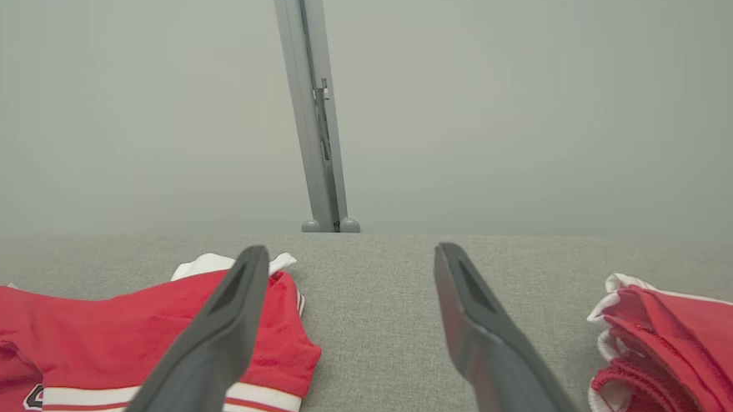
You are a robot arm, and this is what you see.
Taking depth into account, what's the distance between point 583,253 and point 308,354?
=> ~29.4 cm
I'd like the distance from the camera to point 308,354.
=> ~25.8 cm
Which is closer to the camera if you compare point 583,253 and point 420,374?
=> point 420,374
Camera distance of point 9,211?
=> ~96.0 cm
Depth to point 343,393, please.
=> ~26.1 cm
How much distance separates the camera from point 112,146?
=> ~81.3 cm
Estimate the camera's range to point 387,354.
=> ~28.9 cm
